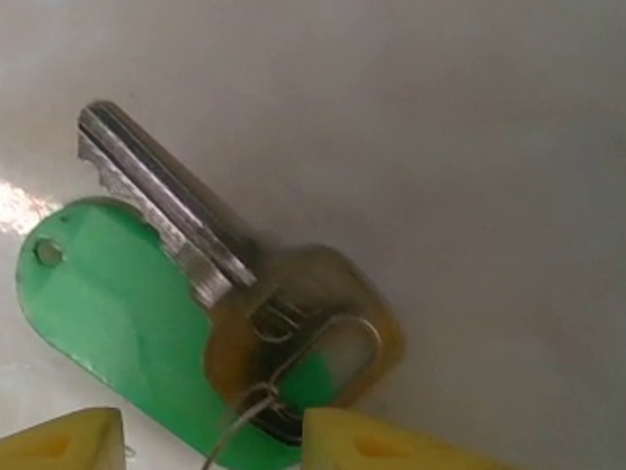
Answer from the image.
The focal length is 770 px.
distance from pixel (394, 324) to the green tag at (121, 311) (centimeters) = 3.7
depth to the green tag at (121, 311) (centimeters) = 10.5
direct distance pixel (238, 238)–pixel (556, 392) (centimeters) = 4.4
depth to pixel (385, 156) (centimeters) = 9.8
measured depth of pixel (238, 238) (centimeters) = 10.2
